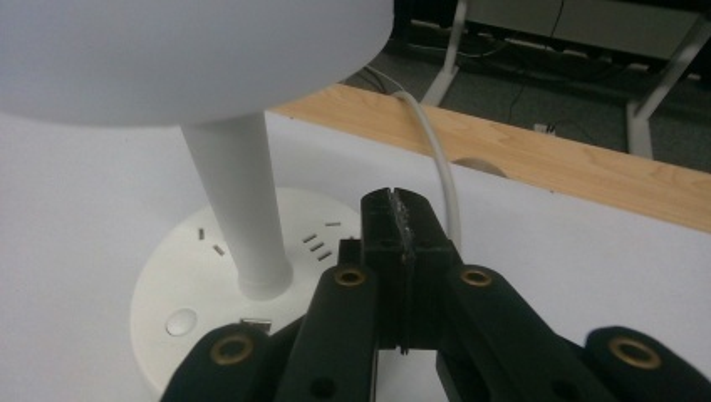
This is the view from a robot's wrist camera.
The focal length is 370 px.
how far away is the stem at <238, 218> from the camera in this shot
~121 millimetres
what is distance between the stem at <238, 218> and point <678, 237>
~268 millimetres
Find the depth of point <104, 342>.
~171 millimetres
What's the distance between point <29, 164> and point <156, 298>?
~180 millimetres
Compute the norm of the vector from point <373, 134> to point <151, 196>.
~181 millimetres
